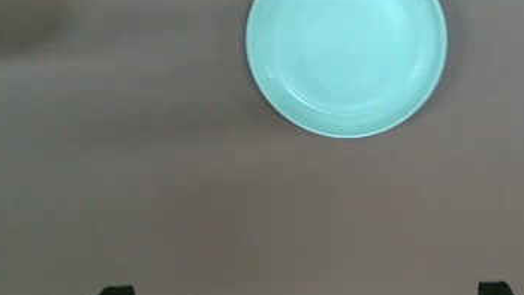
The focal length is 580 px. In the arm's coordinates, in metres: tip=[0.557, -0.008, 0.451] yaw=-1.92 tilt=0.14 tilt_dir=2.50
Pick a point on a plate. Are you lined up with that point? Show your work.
Plate: pixel (348, 21)
Spot straight below the gripper: (359, 15)
Error right in the picture ≈ -0.012 m
Error up in the picture ≈ -0.006 m
Picture right, in the arm's axes = (cos(yaw), sin(yaw)) = (cos(-1.92), sin(-1.92)) = (-0.342, -0.940)
Picture up, in the arm's axes = (-sin(yaw), cos(yaw)) = (0.940, -0.342)
Move = error right × picture right + error up × picture up = -0.012 × (-0.342, -0.940) + (-0.006) × (0.940, -0.342) = (-0.002, 0.013) m
Goal = tip + move = (0.557, -0.008) + (-0.002, 0.013) = (0.555, 0.005) m
Distance to move = √((-0.002)² + 0.013²) = 0.013 m
Lined up (within 0.02 m)? 0.013 < 0.02, so yes
